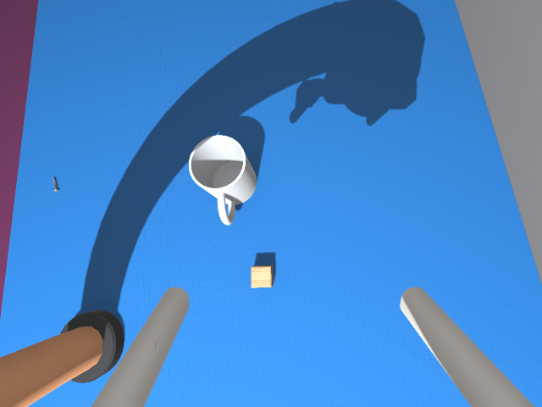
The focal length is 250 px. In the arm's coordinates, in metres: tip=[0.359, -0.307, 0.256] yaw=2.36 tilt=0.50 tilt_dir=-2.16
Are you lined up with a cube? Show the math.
Cube: pixel (262, 276)
Where the gripper would land: (296, 267)
Gap right in the picture ≈ -0.045 m
Gap up in the picture ≈ -0.011 m
Picture right, in the arm's axes = (cos(yaw), sin(yaw)) = (cos(2.36), sin(2.36)) = (-0.710, 0.704)
Picture up, in the arm's axes = (-sin(yaw), cos(yaw)) = (-0.704, -0.710)
Move = gap right × picture right + gap up × picture up = -0.045 × (-0.710, 0.704) + (-0.011) × (-0.704, -0.710) = (0.040, -0.024) m
New position = tip + move = (0.359, -0.307) + (0.040, -0.024) = (0.399, -0.331) m
Distance to move = √(0.040² + (-0.024)²) = 0.047 m
Lined up (within 0.02 m)? 0.047 ≥ 0.02, so no
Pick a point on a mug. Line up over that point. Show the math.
Mug: pixel (221, 170)
Where the gripper would land: (296, 267)
Gap right in the picture ≈ -0.115 m
Gap up in the picture ≈ 0.148 m
Picture right, in the arm's axes = (cos(yaw), sin(yaw)) = (cos(2.36), sin(2.36)) = (-0.710, 0.704)
Picture up, in the arm's axes = (-sin(yaw), cos(yaw)) = (-0.704, -0.710)
Move = gap right × picture right + gap up × picture up = -0.115 × (-0.710, 0.704) + 0.148 × (-0.704, -0.710) = (-0.023, -0.186) m
New position = tip + move = (0.359, -0.307) + (-0.023, -0.186) = (0.336, -0.493) m
Distance to move = √((-0.023)² + (-0.186)²) = 0.187 m
Lined up before moving (within 0.02 m)? 0.187 ≥ 0.02, so no
